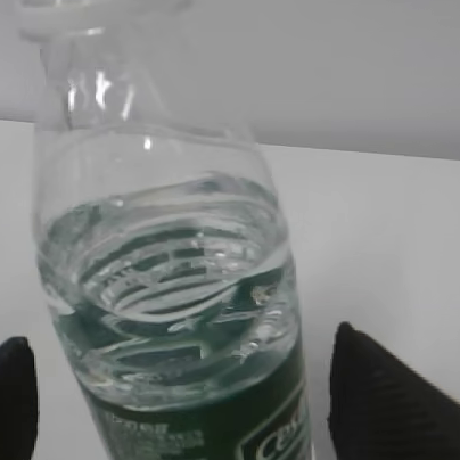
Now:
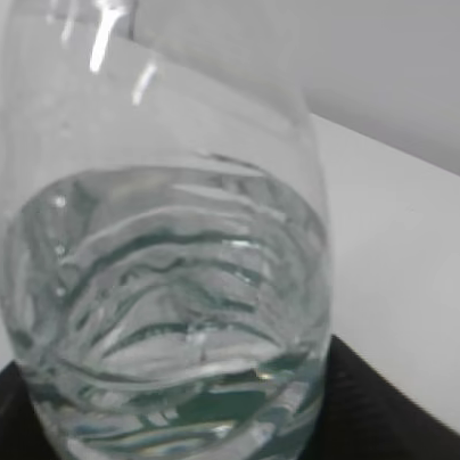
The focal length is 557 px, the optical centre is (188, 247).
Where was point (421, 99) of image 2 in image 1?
[319, 98]
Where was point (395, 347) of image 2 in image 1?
[348, 297]
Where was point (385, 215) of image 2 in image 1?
[317, 199]
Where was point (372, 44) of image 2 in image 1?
[264, 67]
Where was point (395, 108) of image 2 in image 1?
[301, 112]
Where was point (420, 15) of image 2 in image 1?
[292, 32]
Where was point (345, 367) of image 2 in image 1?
on the gripper
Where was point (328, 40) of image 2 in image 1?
[228, 74]
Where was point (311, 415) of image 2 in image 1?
on the gripper
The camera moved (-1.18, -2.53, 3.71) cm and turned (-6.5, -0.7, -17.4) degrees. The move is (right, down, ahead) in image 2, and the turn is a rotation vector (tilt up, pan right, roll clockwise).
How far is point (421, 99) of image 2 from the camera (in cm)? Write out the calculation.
Match in image 1: (319, 98)
Lens distortion: small
With the camera's turn undone = (319, 98) rotated by (6.5, 0.7, 17.4) degrees = (380, 78)
Disparity in x = 380 − 421 = -41 px
Pixels from centre = 380 − 188 = 192 px
Depth = (focal length × move right − pixels from centre × move ahead) / disparity = (557 × (-1.18) − 192 × 3.71) / (-41) = (-657.26 − 712.32) / (-41) = -1369.58 / (-41) = 33.4 cm
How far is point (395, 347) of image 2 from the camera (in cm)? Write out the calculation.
Match in image 1: (348, 297)
Lens distortion: small
With the camera's turn undone = (348, 297) rotated by (6.5, 0.7, 17.4) degrees = (341, 281)
Disparity in y = 281 − 347 = -66 px
Pixels from centre = 281 − 247 = 34 px
Depth = (focal length × move down − pixels from centre × move ahead) / disparity = (557 × (-2.53) − 34 × 3.71) / (-66) = (-1409.21 − 126.14) / (-66) = -1535.35 / (-66) = 23.3 cm
